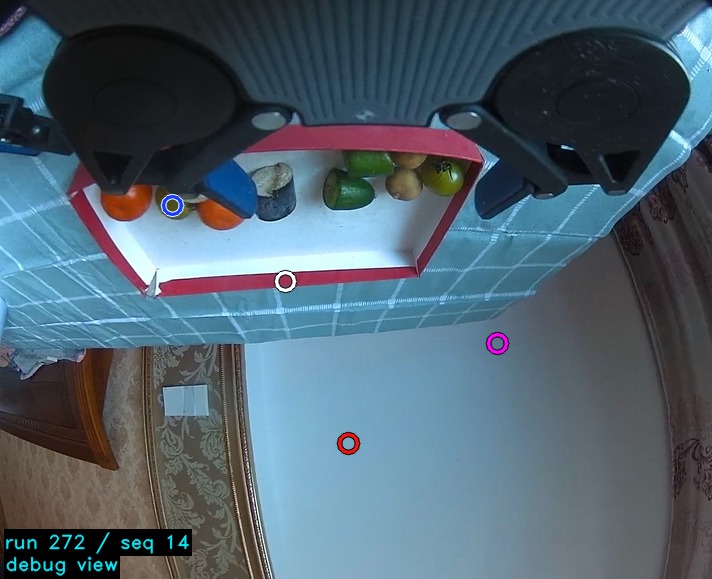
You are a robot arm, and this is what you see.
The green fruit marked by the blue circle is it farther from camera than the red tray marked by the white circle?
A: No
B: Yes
A

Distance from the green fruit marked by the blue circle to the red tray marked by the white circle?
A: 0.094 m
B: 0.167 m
B

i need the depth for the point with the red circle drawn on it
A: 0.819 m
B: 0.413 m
A

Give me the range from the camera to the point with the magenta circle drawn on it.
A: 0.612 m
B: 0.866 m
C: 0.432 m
B

